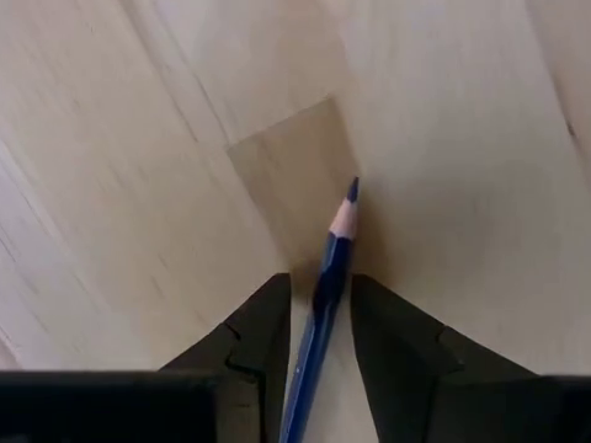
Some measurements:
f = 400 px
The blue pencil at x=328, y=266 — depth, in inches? 4 inches
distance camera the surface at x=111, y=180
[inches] 4 inches
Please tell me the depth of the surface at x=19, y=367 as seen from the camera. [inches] 4 inches
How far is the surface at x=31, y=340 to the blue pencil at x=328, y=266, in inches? 3 inches
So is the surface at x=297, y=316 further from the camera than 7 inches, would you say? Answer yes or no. no
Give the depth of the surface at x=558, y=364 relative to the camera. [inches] 5 inches
